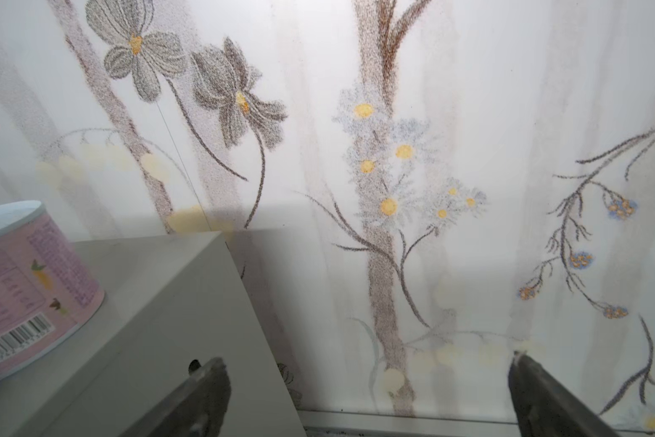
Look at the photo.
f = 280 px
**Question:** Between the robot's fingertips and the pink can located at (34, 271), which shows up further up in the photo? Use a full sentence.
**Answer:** The pink can located at (34, 271) is further up in the photo.

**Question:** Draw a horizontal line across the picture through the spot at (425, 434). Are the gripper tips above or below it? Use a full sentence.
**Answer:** The gripper tips appear above the spot at (425, 434) in the picture.

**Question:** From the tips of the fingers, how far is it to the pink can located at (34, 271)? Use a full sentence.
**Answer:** The gap from the gripper tips to the pink can located at (34, 271) is around 17.5 cm.

